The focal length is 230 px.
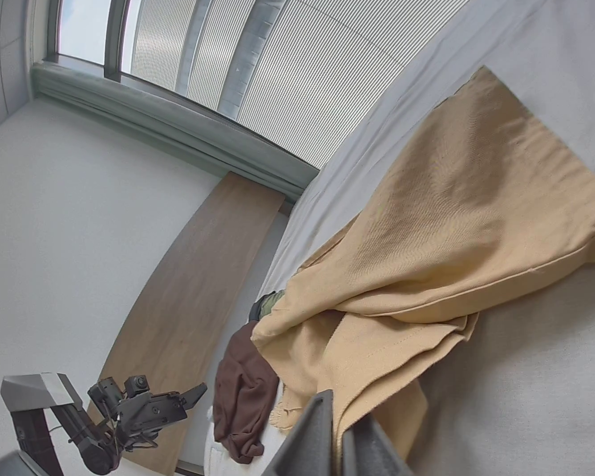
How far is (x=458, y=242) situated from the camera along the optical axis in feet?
0.403

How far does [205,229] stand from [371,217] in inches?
44.28

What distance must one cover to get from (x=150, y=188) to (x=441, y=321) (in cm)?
147.5

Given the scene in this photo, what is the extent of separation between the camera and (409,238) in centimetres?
15.2

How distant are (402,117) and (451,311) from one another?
470 mm

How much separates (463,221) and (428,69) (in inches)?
21.75

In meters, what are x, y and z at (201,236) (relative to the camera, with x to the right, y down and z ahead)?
(-0.481, -0.017, 1.138)

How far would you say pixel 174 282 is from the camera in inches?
37.92

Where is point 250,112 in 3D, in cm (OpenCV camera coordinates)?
(-27.3, -69.9, 124.0)

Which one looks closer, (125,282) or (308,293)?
(308,293)

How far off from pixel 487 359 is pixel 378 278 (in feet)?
0.271

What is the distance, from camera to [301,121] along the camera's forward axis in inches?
47.88

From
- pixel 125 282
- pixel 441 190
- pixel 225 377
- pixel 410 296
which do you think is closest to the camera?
pixel 410 296

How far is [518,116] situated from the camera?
0.129m

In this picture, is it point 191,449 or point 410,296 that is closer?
point 410,296

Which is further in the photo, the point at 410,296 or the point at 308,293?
the point at 308,293

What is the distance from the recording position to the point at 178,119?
120.6cm

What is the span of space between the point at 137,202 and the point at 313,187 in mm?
938

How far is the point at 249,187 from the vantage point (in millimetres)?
1430

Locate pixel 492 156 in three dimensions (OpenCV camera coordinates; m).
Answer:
(0.146, -0.069, 0.137)

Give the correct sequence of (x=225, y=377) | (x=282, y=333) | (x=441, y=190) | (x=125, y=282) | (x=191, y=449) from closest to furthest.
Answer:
(x=441, y=190), (x=282, y=333), (x=225, y=377), (x=191, y=449), (x=125, y=282)

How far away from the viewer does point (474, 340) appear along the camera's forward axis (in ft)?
0.337

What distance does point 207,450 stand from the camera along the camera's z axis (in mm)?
558
